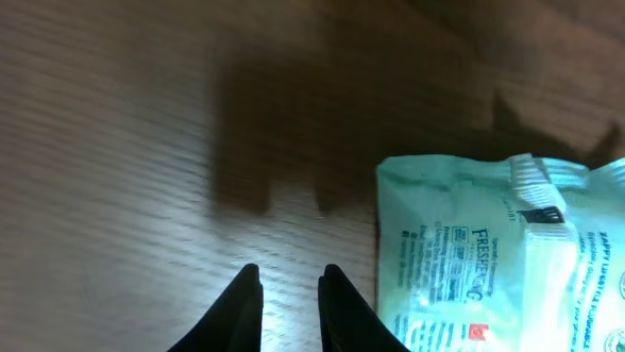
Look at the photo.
To point right at the packet, I need to shift 0.057 m to the right and 0.015 m up.
